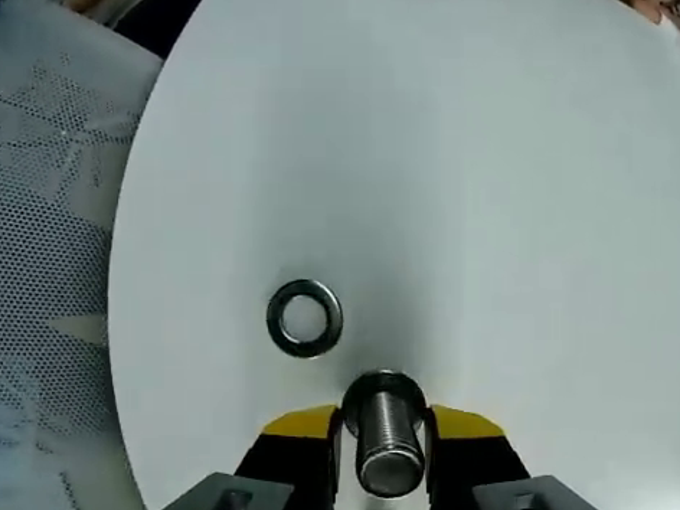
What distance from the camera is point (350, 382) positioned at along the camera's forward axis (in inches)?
5.33

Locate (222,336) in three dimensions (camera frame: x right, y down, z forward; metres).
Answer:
(-0.061, 0.041, 0.145)

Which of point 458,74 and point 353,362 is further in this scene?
point 458,74

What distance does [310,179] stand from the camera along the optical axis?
0.15 meters

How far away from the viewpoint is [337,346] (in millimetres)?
139

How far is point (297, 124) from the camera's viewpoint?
160 millimetres

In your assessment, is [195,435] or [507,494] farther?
[195,435]

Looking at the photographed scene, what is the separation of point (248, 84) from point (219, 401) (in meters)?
0.19

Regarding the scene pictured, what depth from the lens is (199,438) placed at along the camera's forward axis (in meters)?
0.14

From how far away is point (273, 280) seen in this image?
14.7cm

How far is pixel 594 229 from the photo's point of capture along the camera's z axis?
0.438 ft

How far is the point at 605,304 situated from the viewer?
12.6 centimetres

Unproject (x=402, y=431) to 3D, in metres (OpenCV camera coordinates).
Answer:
(0.018, 0.054, 0.081)

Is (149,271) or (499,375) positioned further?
(149,271)

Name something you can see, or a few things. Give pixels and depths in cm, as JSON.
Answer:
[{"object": "threaded stud", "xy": [385, 450], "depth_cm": 6.8}, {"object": "white bench", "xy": [493, 173], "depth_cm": 14.4}, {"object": "washer", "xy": [306, 317], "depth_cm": 14.2}]

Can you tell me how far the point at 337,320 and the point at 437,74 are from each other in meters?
0.16

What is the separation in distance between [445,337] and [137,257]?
0.18 meters

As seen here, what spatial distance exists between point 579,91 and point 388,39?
0.15 meters
